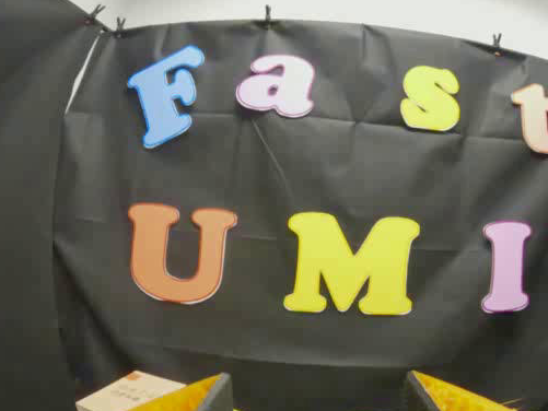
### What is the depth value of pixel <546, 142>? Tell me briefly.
The distance from the camera to pixel <546, 142> is 33.8in.

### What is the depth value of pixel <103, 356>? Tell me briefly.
The distance from the camera to pixel <103, 356> is 35.0in.

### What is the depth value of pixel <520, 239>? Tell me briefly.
The distance from the camera to pixel <520, 239> is 32.0in.

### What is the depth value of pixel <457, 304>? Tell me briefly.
The distance from the camera to pixel <457, 304> is 31.8in.

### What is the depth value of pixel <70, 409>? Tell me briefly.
The distance from the camera to pixel <70, 409> is 31.5in.

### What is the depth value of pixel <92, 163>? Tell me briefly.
The distance from the camera to pixel <92, 163> is 39.0in.

